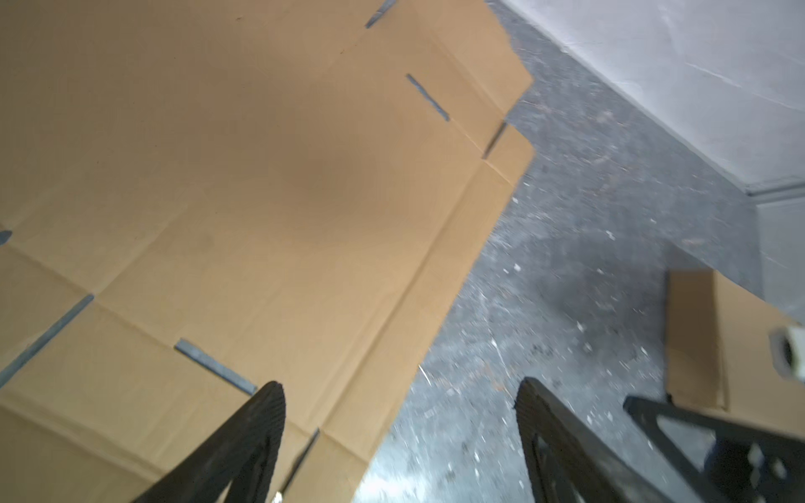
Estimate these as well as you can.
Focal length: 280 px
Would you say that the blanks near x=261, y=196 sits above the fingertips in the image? yes
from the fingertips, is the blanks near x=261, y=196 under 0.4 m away yes
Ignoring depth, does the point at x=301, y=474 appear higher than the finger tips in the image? no
